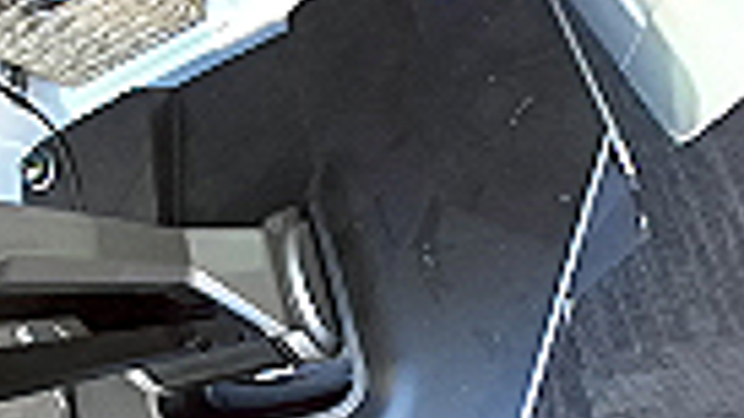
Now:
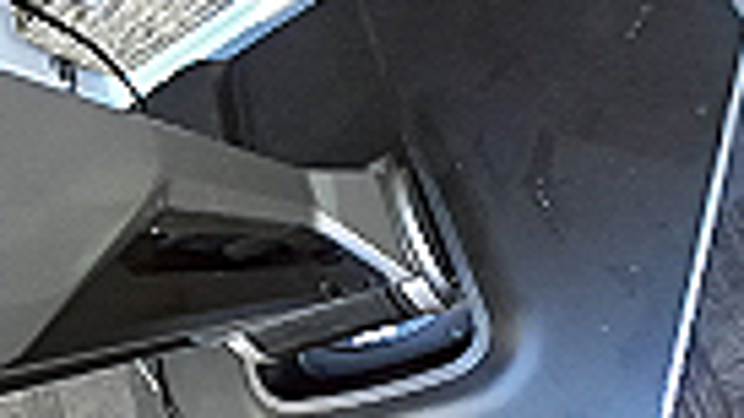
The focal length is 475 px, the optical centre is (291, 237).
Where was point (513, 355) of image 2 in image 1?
[387, 406]
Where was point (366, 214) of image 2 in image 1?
[248, 273]
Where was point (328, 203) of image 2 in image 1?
[208, 263]
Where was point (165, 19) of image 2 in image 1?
[117, 39]
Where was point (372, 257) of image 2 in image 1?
[247, 312]
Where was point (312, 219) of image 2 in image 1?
[191, 278]
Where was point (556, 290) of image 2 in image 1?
[430, 348]
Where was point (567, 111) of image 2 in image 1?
[455, 183]
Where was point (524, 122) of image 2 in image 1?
[418, 189]
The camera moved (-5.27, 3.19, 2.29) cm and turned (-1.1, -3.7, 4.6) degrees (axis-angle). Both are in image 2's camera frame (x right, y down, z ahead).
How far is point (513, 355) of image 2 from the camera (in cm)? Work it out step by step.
Match in image 1: (387, 406)
Lens distortion: small
Corrected for the turn = (387, 406) rotated by (1.1, 3.7, -4.6) degrees = (432, 389)
Shift in x = 432 - 513 = -81 px
Pixels from centre = 432 - 291 = 141 px
Depth = (focal length · move right - pixels from centre · move ahead) / shift = (475 · (-5.27) - 141 · 2.29) / (-81) = (-2503.25 - 322.89) / (-81) = -2826.14 / (-81) = 34.9 cm
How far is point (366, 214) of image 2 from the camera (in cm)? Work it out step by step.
Match in image 1: (248, 273)
Lens distortion: small
Corrected for the turn = (248, 273) rotated by (1.1, 3.7, -4.6) degrees = (281, 266)
Shift in x = 281 - 366 = -85 px
Pixels from centre = 281 - 291 = -10 px
Depth = (focal length · move right - pixels from centre · move ahead) / shift = (475 · (-5.27) - (-10) · 2.29) / (-85) = (-2503.25 - (-22.9)) / (-85) = -2480.35 / (-85) = 29.2 cm
